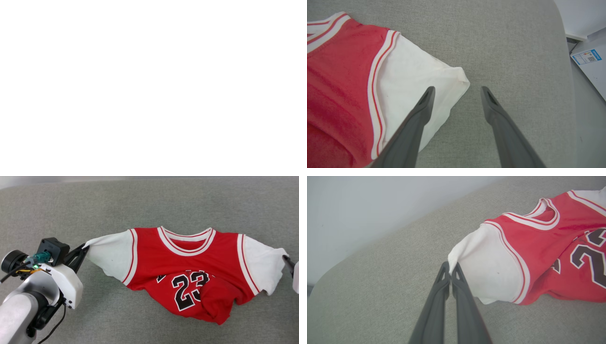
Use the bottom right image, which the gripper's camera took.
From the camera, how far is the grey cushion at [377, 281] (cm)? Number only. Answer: 26.3
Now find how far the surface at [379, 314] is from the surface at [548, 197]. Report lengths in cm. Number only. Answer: 49.0
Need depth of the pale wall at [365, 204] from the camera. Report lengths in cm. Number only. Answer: 39.3
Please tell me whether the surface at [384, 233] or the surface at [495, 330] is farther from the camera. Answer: surface at [384, 233]
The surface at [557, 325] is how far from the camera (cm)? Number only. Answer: 17.1
